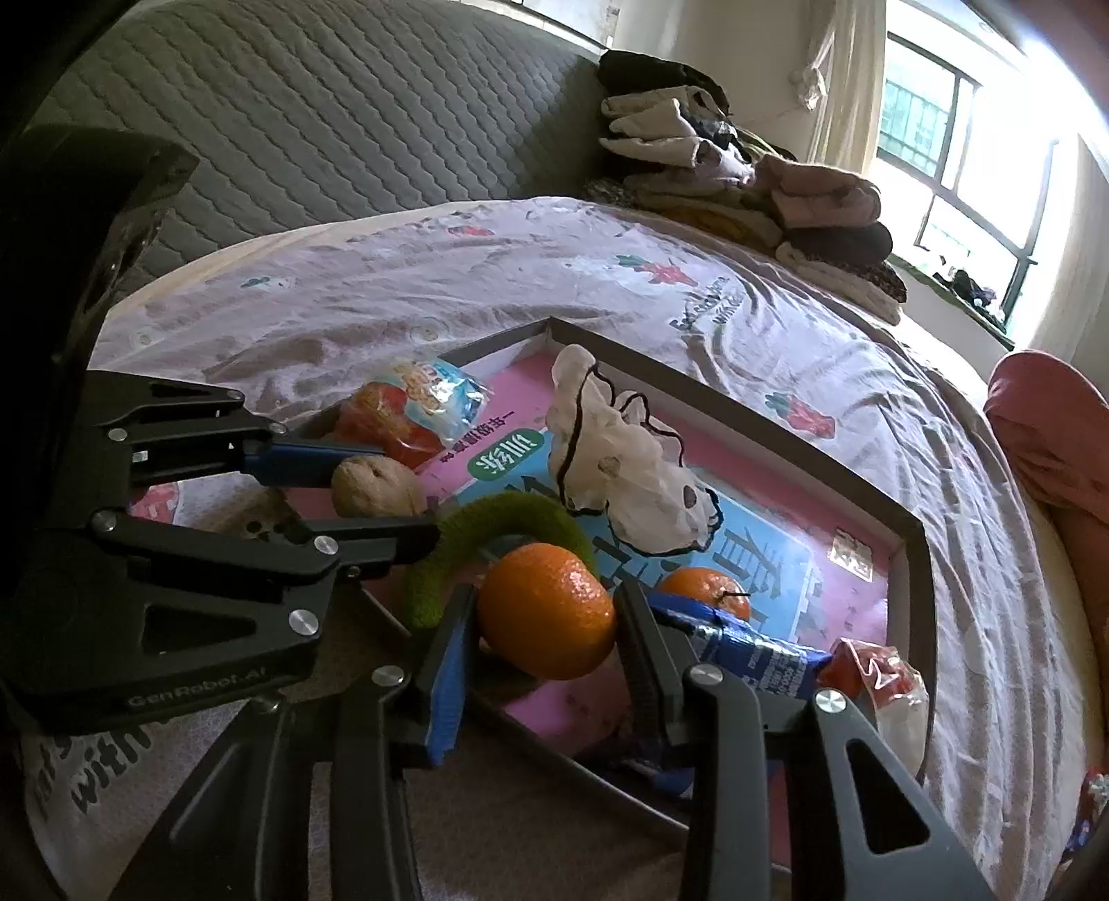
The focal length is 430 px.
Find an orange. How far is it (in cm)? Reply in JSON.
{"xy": [545, 614], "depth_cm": 10.2}
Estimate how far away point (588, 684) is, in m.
0.14
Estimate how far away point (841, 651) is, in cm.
11.4
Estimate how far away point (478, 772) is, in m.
0.11
